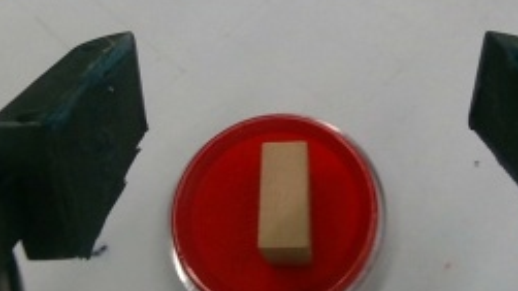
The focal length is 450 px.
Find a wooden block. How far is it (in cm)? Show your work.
Position in the image: (285, 211)
Opposite edges: (284, 143), (284, 265)
Size in pixels = 265 - 143 = 122 px
Actual size ≈ 3.9 cm
Distance = focal length · actual size / size in pixels = 450 · 3.9 / 122 = 14.4 cm
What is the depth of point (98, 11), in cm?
25.5
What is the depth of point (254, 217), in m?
0.16
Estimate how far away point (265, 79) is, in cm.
21.4
